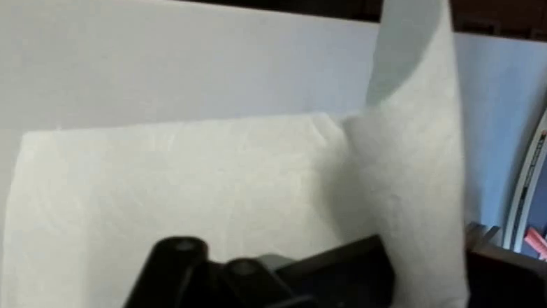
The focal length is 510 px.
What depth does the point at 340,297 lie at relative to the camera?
13.3 cm

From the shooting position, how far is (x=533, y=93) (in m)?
0.791

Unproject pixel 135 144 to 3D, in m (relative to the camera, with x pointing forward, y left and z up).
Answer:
(0.258, 0.069, 0.005)

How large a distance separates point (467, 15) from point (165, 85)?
1391mm

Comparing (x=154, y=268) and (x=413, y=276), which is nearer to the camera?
(x=154, y=268)

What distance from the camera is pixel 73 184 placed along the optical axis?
234 mm

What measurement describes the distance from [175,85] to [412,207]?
0.555ft

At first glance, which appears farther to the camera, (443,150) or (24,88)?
(24,88)

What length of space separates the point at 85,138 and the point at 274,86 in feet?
0.431

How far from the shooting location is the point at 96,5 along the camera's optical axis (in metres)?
0.230

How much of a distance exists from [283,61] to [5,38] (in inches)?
6.69

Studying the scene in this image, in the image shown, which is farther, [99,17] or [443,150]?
[99,17]

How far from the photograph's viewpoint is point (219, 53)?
0.290 meters

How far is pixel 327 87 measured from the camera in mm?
375

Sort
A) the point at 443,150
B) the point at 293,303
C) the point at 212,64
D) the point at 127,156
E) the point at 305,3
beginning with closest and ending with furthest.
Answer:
the point at 293,303 → the point at 443,150 → the point at 127,156 → the point at 212,64 → the point at 305,3

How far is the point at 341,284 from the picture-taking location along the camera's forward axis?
5.20 inches

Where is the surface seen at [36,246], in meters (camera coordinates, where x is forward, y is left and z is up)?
(0.227, 0.105, -0.041)

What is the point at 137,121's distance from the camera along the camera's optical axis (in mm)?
260

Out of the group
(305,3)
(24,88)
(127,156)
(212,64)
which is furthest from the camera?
(305,3)

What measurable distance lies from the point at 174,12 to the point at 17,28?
78 mm

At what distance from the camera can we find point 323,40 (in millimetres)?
357

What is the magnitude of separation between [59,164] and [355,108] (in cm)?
24.5

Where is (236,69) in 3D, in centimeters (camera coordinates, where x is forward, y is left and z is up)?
(30.3, 2.2, 4.9)
